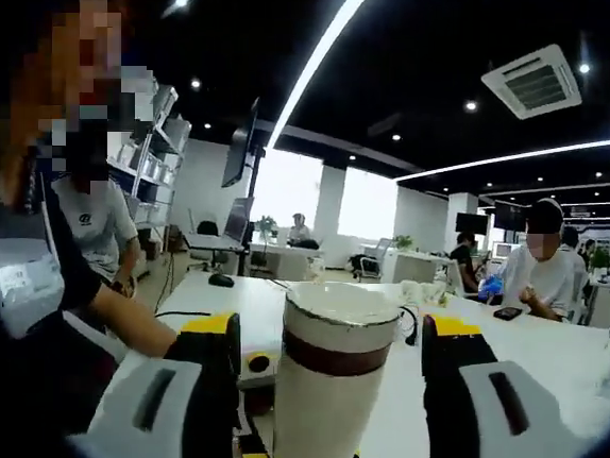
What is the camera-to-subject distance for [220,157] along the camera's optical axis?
4355 mm

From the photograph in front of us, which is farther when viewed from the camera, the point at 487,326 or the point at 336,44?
the point at 336,44

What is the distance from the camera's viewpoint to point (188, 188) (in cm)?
416.2

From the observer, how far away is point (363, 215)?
5008 mm

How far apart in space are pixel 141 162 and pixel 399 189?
514.1 centimetres

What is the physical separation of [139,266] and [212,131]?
3.283 m

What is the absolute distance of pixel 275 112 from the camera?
343.5 centimetres

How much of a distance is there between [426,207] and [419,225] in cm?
54.9

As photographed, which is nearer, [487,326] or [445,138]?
[487,326]

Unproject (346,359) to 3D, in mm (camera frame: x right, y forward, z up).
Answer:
(18, 90, -61)

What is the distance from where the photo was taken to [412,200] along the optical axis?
5.092m

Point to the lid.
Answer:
(341, 303)

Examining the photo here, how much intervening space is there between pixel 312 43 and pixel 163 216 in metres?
3.234

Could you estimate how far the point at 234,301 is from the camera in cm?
64.0

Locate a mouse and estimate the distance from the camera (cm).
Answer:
[221,280], 75.3 cm

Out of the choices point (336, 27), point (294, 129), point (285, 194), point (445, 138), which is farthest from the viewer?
point (285, 194)

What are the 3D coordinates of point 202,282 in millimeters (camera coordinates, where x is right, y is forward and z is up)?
(-382, 755, -199)

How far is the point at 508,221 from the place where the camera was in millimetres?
2057

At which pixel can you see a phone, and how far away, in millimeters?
[506,312], 551 millimeters

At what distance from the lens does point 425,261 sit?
3203 mm
